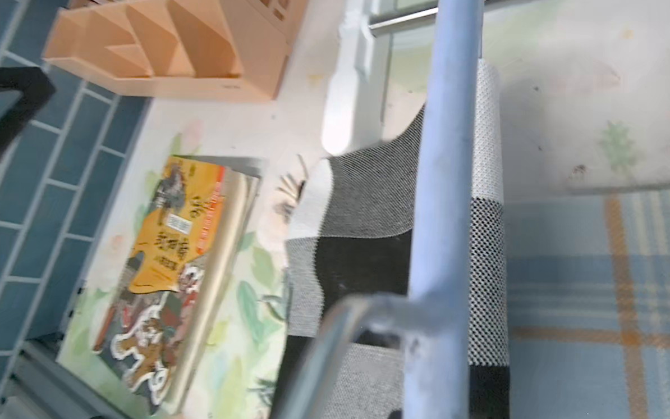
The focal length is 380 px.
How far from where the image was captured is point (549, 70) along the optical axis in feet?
0.892

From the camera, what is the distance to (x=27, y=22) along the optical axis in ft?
1.843

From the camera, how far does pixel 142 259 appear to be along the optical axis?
496 mm

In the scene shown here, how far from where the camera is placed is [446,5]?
92mm

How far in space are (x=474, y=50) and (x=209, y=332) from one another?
39.2 cm

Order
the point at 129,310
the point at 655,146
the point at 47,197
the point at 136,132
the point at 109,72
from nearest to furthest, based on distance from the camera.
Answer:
the point at 655,146 → the point at 129,310 → the point at 109,72 → the point at 47,197 → the point at 136,132

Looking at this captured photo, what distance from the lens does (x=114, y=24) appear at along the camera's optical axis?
1.714 ft

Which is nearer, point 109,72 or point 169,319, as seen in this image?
point 169,319

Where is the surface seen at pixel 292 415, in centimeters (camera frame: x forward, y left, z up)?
(7.9, 0.8, -3.8)

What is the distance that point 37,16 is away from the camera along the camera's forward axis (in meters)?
0.568

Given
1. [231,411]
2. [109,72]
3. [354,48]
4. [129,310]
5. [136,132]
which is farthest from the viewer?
[136,132]

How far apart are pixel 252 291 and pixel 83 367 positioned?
27.0cm

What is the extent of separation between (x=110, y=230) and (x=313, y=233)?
406 mm

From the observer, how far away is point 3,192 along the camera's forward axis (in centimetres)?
57.4

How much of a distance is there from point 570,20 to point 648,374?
24.8 centimetres

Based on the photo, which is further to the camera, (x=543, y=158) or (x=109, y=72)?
(x=109, y=72)

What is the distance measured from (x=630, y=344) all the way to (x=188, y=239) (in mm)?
405

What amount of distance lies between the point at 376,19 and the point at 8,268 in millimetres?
558

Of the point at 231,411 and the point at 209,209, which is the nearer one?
the point at 231,411

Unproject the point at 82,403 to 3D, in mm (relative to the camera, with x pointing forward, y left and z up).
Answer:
(499, 271, -202)

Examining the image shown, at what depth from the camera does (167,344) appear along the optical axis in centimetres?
41.8

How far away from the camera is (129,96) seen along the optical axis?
0.654 meters

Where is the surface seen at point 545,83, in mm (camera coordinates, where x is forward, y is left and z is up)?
(271, -167, 93)
